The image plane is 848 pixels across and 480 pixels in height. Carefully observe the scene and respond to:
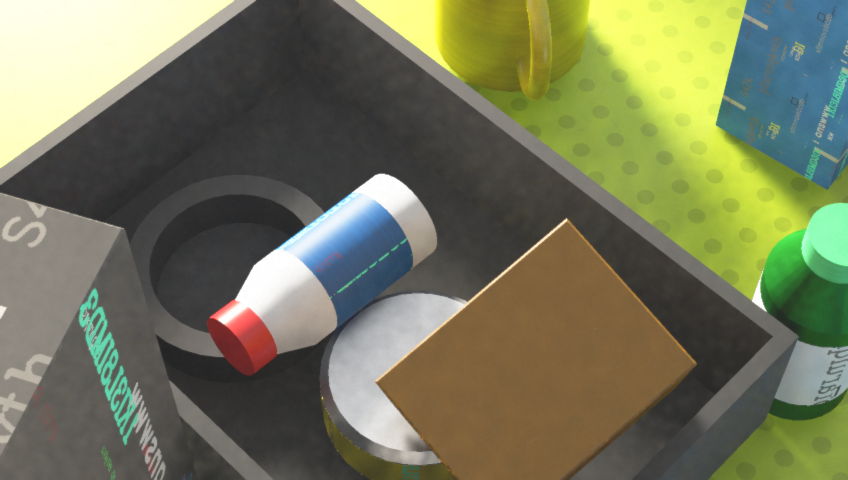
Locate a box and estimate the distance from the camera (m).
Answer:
(537, 368), 0.567 m

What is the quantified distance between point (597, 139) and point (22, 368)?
1.266 feet

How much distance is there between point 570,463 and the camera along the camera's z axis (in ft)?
1.836

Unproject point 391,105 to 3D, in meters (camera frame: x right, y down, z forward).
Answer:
(-0.016, -0.065, 0.760)

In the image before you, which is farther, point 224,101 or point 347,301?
point 224,101

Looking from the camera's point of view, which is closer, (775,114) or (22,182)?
(22,182)

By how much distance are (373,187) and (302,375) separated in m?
0.093

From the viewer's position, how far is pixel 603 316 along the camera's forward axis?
0.570 m

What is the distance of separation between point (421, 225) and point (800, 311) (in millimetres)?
166

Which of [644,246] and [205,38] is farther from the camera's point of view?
[205,38]

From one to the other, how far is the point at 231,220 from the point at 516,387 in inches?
9.17

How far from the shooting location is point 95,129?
705 mm

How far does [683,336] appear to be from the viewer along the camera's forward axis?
0.691 meters

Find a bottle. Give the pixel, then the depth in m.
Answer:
(325, 274), 0.661 m

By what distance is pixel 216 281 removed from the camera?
2.414ft

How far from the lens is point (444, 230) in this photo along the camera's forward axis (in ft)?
2.465

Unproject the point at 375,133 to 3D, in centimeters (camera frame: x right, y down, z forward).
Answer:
(-2.4, -5.3, 78.3)

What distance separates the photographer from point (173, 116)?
0.744 m

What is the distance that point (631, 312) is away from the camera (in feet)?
1.868
